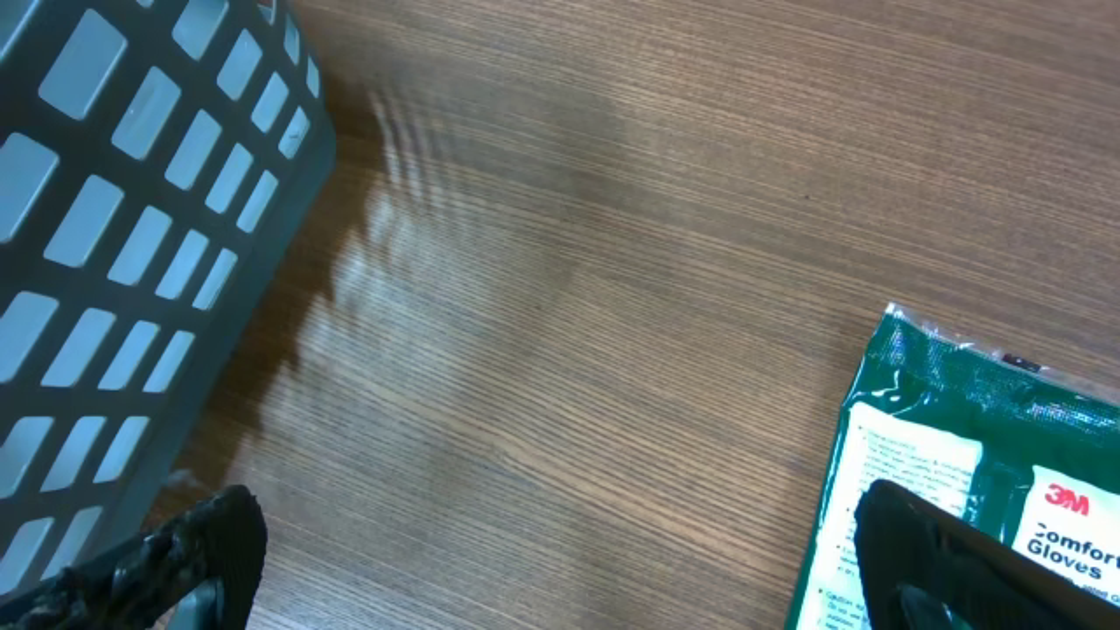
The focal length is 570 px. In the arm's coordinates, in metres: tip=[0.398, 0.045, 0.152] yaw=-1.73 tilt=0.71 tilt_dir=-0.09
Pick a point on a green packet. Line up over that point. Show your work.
Green packet: at (970, 426)
Spot straight below the gripper: (583, 484)
Gap right in the image ≈ 0.162 m
Gap up in the image ≈ 0.024 m
Image right, in the arm's axes = (cos(yaw), sin(yaw)) = (cos(-1.73), sin(-1.73)) = (-0.159, -0.987)
Image up, in the arm's axes = (-sin(yaw), cos(yaw)) = (0.987, -0.159)
Move = gap right · image right + gap up · image up = 0.162 · (-0.159, -0.987) + 0.024 · (0.987, -0.159) = (-0.002, -0.164) m
New position = tip + move = (0.398, 0.045) + (-0.002, -0.164) = (0.396, -0.119) m
Length of the move = √((-0.002)² + (-0.164)²) = 0.164 m
Lined up already (within 0.02 m)? 0.164 ≥ 0.02, so no
